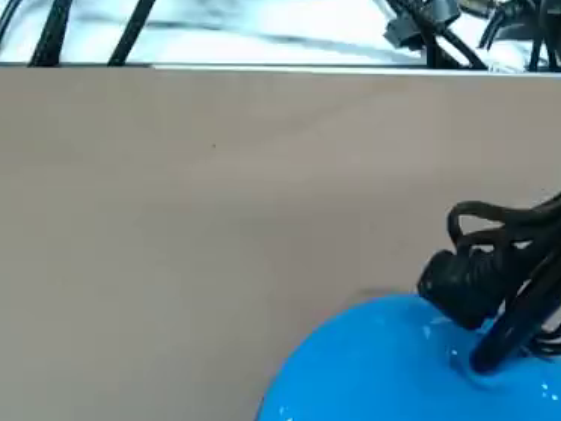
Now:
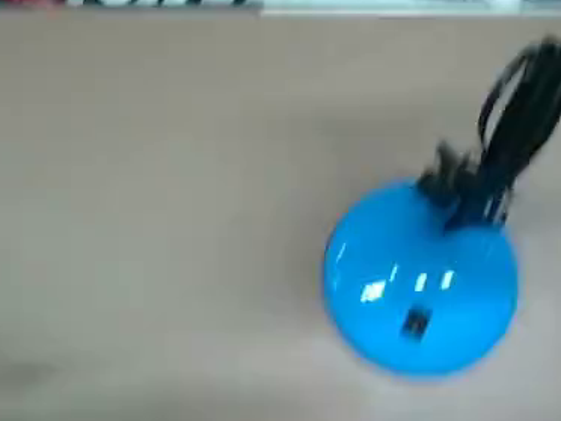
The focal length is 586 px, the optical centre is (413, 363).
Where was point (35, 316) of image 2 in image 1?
out of view
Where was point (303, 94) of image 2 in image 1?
[218, 176]
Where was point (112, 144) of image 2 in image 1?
out of view
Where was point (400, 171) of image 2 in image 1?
[384, 282]
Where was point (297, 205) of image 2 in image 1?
[203, 345]
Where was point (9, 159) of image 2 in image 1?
out of view
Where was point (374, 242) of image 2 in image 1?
[347, 397]
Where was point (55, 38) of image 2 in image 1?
out of view
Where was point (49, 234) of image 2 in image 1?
out of view
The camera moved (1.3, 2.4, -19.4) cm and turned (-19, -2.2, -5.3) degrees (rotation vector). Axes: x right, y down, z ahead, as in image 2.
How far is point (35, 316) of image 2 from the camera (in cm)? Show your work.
Same point in image 1: out of view, so can't triangulate
Estimated depth ≈ 35.8 cm
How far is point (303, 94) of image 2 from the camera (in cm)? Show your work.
Same point in image 1: (218, 176)
Lens distortion: small
With the camera's turn undone = (218, 176) rotated by (19, 2.2, 5.3) degrees = (239, -90)
Shift in y = -90 - 94 = -184 px
Pixels from centre = -90 - 363 = -453 px
Depth = (focal length * move down - pixels from centre * move ahead) / shift = (586 * 2.4 - (-453) * (-19.4)) / (-184) = (1406.4 - 8788.2) / (-184) = -7381.8 / (-184) = 40.1 cm
